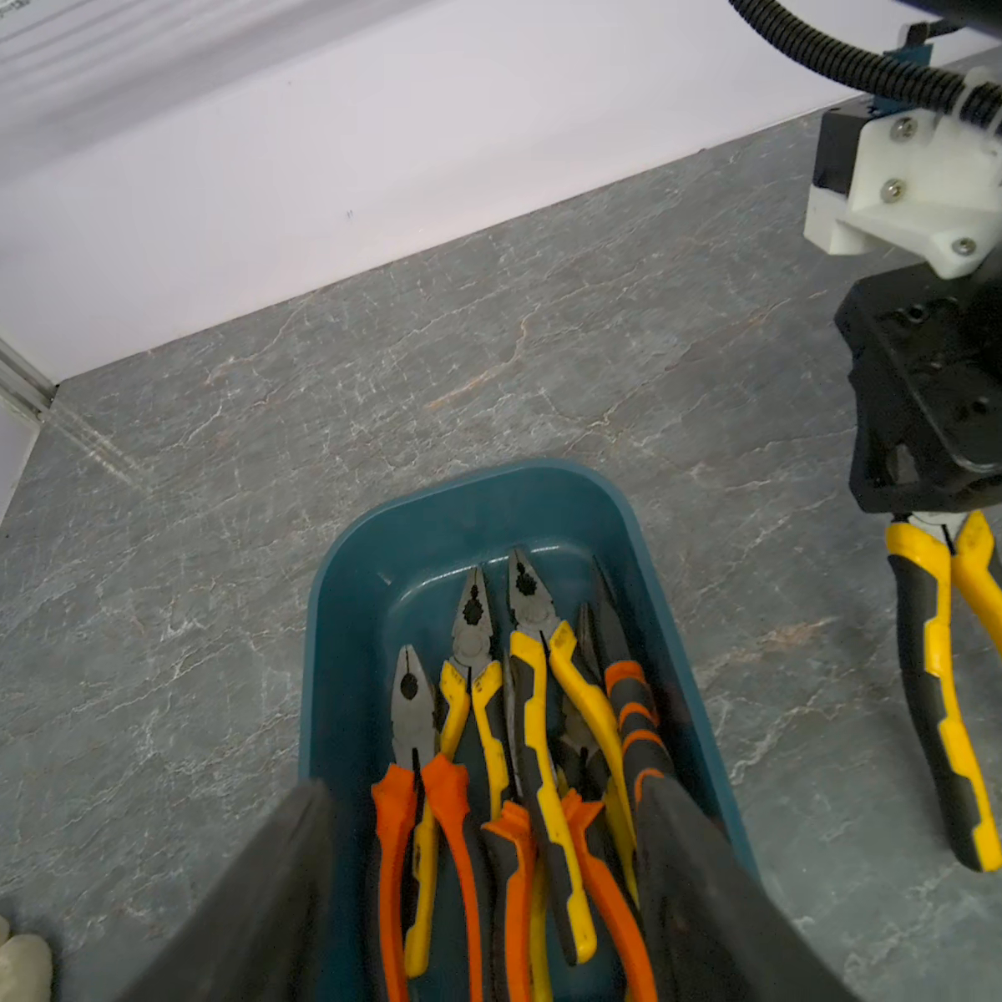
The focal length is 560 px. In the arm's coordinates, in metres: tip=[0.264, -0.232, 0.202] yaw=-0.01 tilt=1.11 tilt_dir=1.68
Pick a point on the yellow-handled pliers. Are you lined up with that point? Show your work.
Yellow-handled pliers: at (944, 548)
Spot straight below the gripper: (566, 876)
Gap right in the picture ≈ 0.148 m
Gap up in the picture ≈ 0.087 m
Picture right, in the arm's axes = (cos(yaw), sin(yaw)) = (cos(-0.01), sin(-0.01)) = (1.000, -0.010)
Picture up, in the arm's axes = (-sin(yaw), cos(yaw)) = (0.010, 1.000)
Move = gap right · picture right + gap up · picture up = 0.148 · (1.000, -0.010) + 0.087 · (0.010, 1.000) = (0.149, 0.086) m
New position = tip + move = (0.264, -0.232) + (0.149, 0.086) = (0.413, -0.146) m
Length of the move = √(0.149² + 0.086²) = 0.172 m
Lined up (within 0.02 m)? 0.172 ≥ 0.02, so no
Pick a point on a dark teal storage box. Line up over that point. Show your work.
Dark teal storage box: at (382, 603)
Spot straight below the gripper: (566, 876)
Gap right in the picture ≈ -0.100 m
Gap up in the picture ≈ 0.135 m
Picture right, in the arm's axes = (cos(yaw), sin(yaw)) = (cos(-0.01), sin(-0.01)) = (1.000, -0.010)
Picture up, in the arm's axes = (-sin(yaw), cos(yaw)) = (0.010, 1.000)
Move = gap right · picture right + gap up · picture up = -0.100 · (1.000, -0.010) + 0.135 · (0.010, 1.000) = (-0.099, 0.136) m
New position = tip + move = (0.264, -0.232) + (-0.099, 0.136) = (0.165, -0.096) m
Length of the move = √((-0.099)² + 0.136²) = 0.168 m
Lined up to begin with (within 0.02 m)? 0.168 ≥ 0.02, so no
